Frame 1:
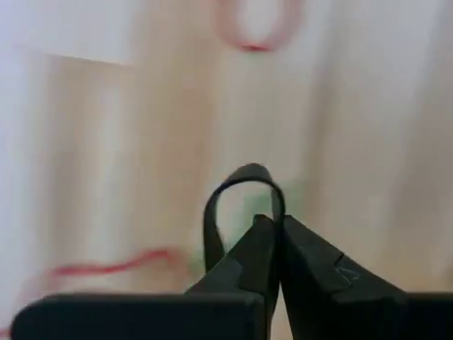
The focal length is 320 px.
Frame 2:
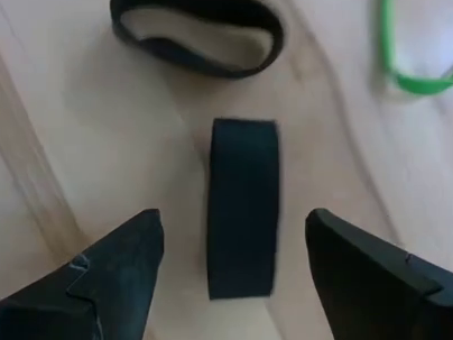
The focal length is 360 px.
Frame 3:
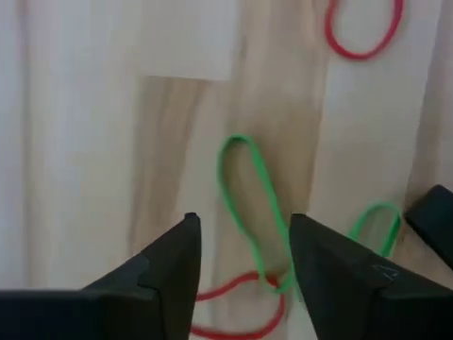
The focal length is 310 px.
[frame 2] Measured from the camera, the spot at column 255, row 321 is 12.4 cm away.
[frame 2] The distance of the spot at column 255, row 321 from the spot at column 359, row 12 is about 11.7 cm.
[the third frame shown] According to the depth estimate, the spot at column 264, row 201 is 14.9 cm from the camera.
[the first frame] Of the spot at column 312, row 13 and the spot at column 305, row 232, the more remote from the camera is the spot at column 312, row 13.
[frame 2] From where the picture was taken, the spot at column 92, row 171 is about 11.4 cm away.
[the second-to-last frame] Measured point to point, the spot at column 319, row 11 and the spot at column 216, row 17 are 4.3 cm apart.
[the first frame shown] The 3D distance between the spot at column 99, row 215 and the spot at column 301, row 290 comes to 12.5 cm.
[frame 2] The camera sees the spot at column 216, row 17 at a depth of 11.5 cm.
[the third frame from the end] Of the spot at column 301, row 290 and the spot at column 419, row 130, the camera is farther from the spot at column 419, row 130.
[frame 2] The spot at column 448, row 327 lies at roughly 5.7 cm from the camera.
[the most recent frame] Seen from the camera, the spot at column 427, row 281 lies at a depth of 6.3 cm.
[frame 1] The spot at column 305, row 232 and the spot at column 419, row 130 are 9.4 cm apart.
